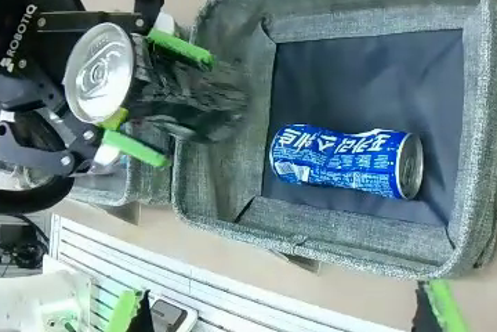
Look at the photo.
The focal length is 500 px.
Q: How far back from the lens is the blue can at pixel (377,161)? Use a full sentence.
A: Looking through the camera, the blue can at pixel (377,161) is about 37.3 cm away.
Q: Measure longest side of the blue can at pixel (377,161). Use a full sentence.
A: The actual length of the blue can at pixel (377,161) is close to 13.5 cm.
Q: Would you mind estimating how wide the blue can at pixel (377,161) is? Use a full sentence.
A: From the image, the width of the blue can at pixel (377,161) is estimated at 4.4 cm.
